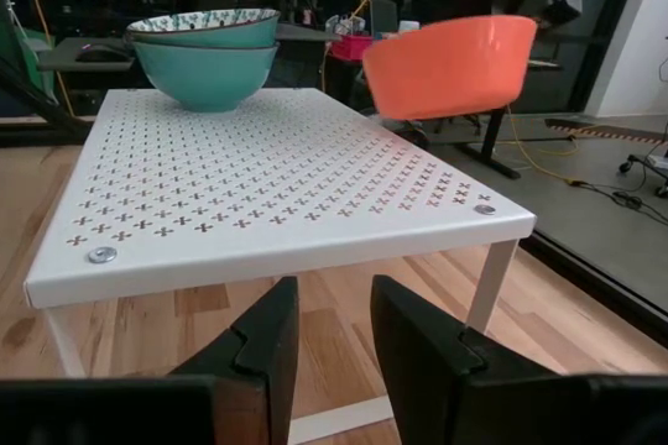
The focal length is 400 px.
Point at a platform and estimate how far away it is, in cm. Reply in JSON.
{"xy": [269, 179], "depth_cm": 21.5}
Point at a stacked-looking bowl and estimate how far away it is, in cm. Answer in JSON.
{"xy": [204, 56], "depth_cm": 28.3}
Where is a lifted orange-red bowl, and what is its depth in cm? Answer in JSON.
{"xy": [452, 64], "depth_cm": 25.3}
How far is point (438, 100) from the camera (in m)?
0.265
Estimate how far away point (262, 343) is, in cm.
6.8
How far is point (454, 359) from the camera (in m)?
0.062
